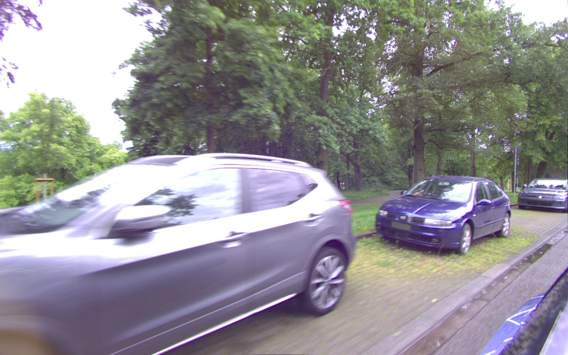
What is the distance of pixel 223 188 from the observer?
2277mm

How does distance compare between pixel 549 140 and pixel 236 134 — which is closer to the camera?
pixel 236 134

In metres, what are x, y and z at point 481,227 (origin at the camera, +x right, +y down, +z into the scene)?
(4.00, 1.02, 5.83)

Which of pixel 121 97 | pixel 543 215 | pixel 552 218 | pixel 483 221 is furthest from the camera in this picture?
pixel 543 215

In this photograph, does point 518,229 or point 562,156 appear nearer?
point 518,229

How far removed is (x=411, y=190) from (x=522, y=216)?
21.7ft

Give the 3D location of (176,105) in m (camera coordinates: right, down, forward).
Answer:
(-2.98, -1.89, 8.42)

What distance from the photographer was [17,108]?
1511 inches

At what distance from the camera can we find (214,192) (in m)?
2.32

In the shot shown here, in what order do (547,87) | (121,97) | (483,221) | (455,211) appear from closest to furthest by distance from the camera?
1. (455,211)
2. (483,221)
3. (121,97)
4. (547,87)

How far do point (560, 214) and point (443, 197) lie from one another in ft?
30.0

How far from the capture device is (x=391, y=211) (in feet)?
19.7

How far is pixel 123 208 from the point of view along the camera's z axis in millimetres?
3168

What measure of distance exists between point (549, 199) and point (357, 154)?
20317 mm

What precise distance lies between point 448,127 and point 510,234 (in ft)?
32.8

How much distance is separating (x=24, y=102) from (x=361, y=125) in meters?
45.6

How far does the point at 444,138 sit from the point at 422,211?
16.7 meters

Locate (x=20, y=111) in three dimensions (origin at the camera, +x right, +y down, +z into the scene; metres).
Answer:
(-34.38, -8.05, 38.86)

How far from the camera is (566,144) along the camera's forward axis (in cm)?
2433

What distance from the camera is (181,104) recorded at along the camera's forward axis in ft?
25.7

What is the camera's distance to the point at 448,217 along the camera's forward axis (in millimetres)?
5329

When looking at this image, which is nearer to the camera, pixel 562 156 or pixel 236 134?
pixel 236 134

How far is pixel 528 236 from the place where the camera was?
713 centimetres
